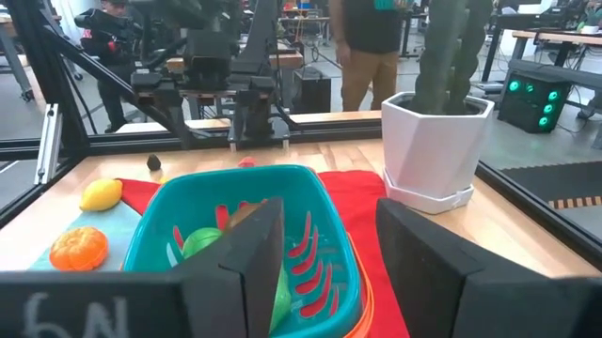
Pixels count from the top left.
**Guess how far the table located at [508, 231] is from the lens.
1. 185 centimeters 2. 85 centimeters 3. 39 centimeters 4. 404 centimeters**
3

**Which is the closer of the two, the surface at [251, 293] or the surface at [290, 53]?
1. the surface at [290, 53] 2. the surface at [251, 293]**
2

**How far does the surface at [327, 76] lie from the point of view of this shot?
1. 434 centimeters 2. 270 centimeters**
2

**What's the camera depth reading for the surface at [189, 93]?
1. 170 centimeters 2. 83 centimeters 3. 20 centimeters 4. 41 centimeters**
4

**Guess how far the surface at [577, 226] is from the lens.
1. 36 centimeters 2. 62 centimeters**
1

**the depth at the surface at [231, 57]?
1. 20 centimeters 2. 40 centimeters 3. 81 centimeters**
2

**Tell me the distance from the camera to the surface at [549, 66].
1. 320 centimeters 2. 530 centimeters**
1

